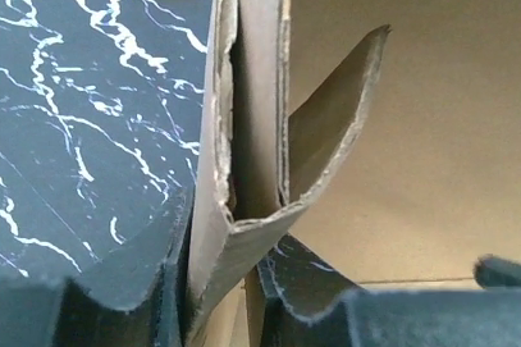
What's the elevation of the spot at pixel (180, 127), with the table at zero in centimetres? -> 0.0 cm.
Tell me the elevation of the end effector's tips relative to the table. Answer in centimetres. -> 11.8 cm.
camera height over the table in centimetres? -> 24.4 cm.
